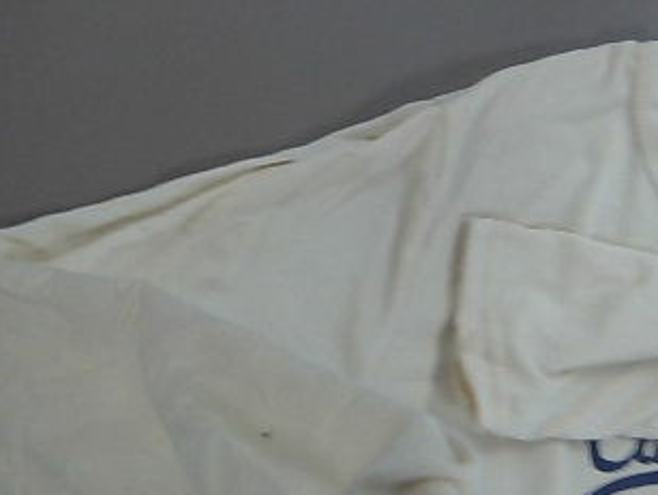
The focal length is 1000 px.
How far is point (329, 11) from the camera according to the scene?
438 mm

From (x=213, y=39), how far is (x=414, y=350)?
0.161 meters

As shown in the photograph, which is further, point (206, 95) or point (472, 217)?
point (472, 217)

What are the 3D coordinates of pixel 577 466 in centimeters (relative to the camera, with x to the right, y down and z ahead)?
(11.4, 10.0, 46.2)

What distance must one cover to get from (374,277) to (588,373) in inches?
4.49

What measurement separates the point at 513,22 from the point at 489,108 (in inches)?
1.80

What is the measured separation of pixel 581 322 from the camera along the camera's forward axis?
1.531 ft

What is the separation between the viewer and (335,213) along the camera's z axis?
43.4 centimetres

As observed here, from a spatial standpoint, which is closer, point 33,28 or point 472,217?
point 33,28

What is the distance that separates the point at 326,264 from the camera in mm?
432

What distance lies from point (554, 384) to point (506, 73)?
0.145 meters

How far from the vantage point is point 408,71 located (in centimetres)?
45.0

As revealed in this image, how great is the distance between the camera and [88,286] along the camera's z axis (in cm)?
36.2

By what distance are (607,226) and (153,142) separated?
0.219m

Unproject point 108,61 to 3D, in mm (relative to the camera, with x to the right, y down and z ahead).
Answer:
(-90, -76, 407)

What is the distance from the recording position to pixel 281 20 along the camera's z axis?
1.415 ft

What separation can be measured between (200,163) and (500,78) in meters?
0.147

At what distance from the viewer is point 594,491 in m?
0.465

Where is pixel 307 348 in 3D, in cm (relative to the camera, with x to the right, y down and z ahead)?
(-0.9, 4.2, 42.7)

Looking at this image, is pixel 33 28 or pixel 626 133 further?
pixel 626 133

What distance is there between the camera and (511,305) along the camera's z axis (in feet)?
1.500
